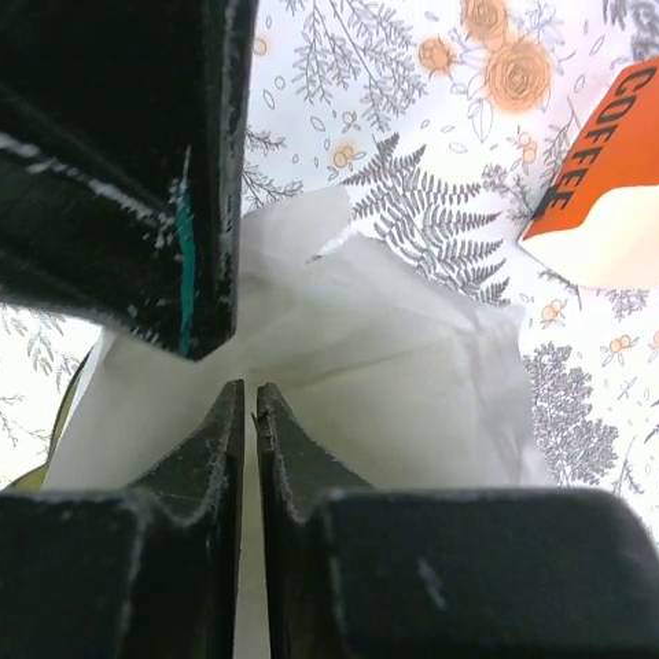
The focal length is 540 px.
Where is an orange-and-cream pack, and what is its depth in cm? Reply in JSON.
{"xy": [630, 165], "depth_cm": 28.4}
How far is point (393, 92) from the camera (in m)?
0.320
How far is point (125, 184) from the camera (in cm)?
7.3
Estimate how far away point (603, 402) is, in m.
0.383
